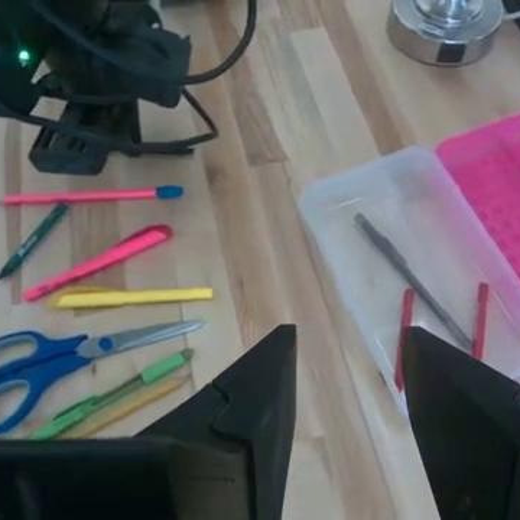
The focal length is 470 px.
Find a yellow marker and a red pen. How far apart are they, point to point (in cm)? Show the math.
Yellow marker: pixel (91, 296), depth: about 39.8 cm
Red pen: pixel (152, 236), depth: about 42.3 cm
Gap across the image: about 6.9 cm
Depth gap = 42.3 - 39.8 = 2.5 cm
Straight-line distance = sqrt(gap across the image^2 + depth gap^2) = sqrt(6.9^2 + 2.5^2) = 7.3 cm
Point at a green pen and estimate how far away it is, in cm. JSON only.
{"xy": [171, 363], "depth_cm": 37.6}
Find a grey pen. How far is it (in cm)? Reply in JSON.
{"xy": [383, 244], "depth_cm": 42.5}
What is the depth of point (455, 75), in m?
0.526
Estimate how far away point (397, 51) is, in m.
0.544
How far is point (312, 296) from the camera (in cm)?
40.9
